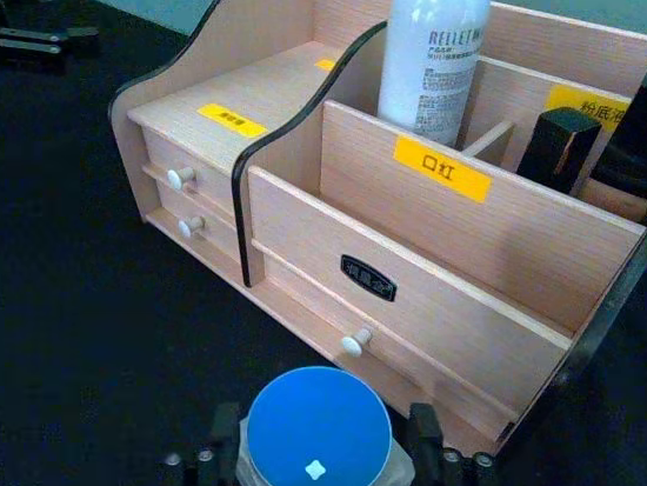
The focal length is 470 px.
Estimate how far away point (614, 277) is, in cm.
18.0
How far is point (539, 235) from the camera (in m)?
0.198
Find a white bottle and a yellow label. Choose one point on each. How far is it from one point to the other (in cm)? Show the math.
White bottle: at (435, 32), depth ≈ 19.8 cm
Yellow label: at (440, 167), depth ≈ 21.5 cm
Offset in the image plane ≈ 5.5 cm
Depth offset = 21.5 - 19.8 = 1.7 cm
Distance = √(offset in the image plane² + depth offset²) = √(5.5² + 1.7²) = 5.8 cm
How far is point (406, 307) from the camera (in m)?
0.198
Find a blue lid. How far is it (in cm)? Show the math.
Location: (320, 431)
Edges: (247, 435), (391, 435)
Span in the image = 391 - 247 = 144 px
Real span ≈ 5.2 cm
Depth = focal length × real span / span in the image = 470 × 5.2 / 144 = 17.0 cm
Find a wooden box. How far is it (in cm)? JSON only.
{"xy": [325, 211], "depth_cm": 20.4}
